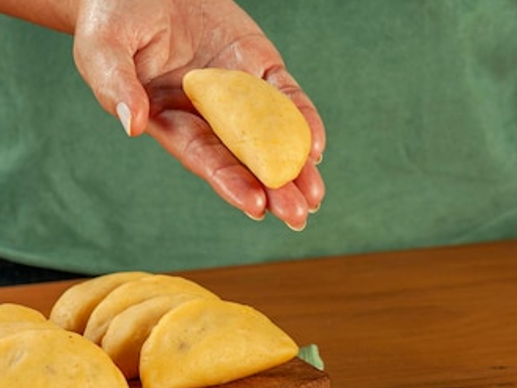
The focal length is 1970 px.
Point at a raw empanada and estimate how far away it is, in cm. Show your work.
Pixel: (209, 346)
Opposite edges: (140, 360), (283, 332)
Size in the image = sqrt((283 - 140)^2 + (360 - 332)^2) = 146 px
Actual size: about 8.5 cm
Depth = focal length * actual size / size in the image = 1970 * 8.5 / 146 = 114.7 cm
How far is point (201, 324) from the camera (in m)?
1.157
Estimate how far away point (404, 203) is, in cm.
161.0
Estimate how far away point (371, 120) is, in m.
1.592
